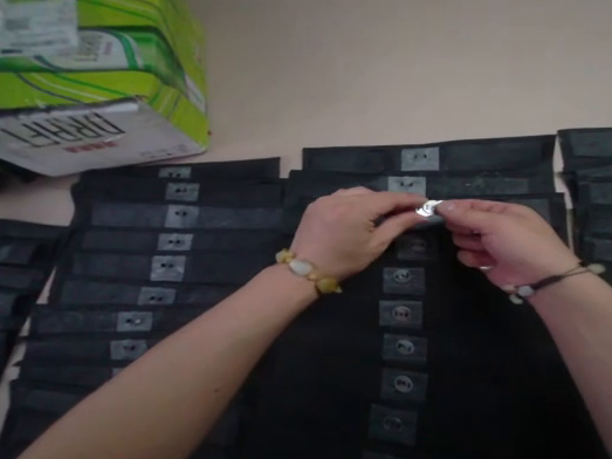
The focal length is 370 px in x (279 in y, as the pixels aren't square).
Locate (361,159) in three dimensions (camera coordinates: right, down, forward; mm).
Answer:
(64, -104, 406)

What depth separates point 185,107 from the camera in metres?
0.423

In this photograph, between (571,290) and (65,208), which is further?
(65,208)

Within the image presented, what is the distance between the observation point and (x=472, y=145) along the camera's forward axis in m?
0.373

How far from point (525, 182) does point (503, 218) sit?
12.5 centimetres

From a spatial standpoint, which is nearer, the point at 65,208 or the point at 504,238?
the point at 504,238

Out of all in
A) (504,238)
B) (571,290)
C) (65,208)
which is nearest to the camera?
(571,290)

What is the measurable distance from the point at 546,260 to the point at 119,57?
44.6 cm

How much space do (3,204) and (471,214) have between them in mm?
591

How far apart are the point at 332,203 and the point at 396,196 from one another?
0.051 metres

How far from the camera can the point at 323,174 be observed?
41.6 centimetres

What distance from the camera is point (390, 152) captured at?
0.399 metres

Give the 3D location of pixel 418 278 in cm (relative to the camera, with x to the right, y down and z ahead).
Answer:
(11.0, 6.2, 35.0)

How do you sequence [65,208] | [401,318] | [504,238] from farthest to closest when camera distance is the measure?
[65,208]
[401,318]
[504,238]

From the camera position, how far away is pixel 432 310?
0.335 m

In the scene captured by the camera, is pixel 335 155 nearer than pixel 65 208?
Yes

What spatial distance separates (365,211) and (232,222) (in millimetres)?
201

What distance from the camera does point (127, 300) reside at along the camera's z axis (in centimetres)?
43.3

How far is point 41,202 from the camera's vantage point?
514mm

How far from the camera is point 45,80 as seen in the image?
36.9 cm

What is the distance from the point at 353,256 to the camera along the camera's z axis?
11.25 inches

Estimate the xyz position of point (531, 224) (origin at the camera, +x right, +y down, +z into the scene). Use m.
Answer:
(0.170, -0.005, 0.263)

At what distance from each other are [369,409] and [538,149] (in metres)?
0.367
